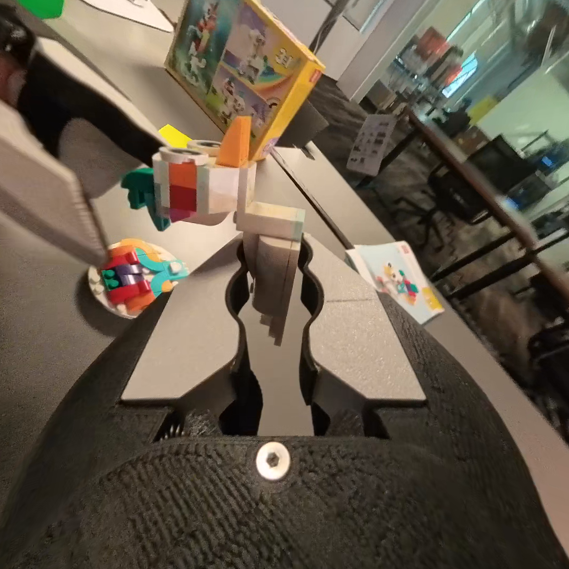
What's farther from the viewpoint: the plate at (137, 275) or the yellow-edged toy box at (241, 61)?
The yellow-edged toy box
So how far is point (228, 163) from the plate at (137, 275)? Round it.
Approximately 13 centimetres
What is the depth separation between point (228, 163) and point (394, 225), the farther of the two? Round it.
Approximately 248 centimetres
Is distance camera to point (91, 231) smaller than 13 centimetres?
Yes
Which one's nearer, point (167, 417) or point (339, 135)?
Point (167, 417)
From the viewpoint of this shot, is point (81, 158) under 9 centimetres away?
No
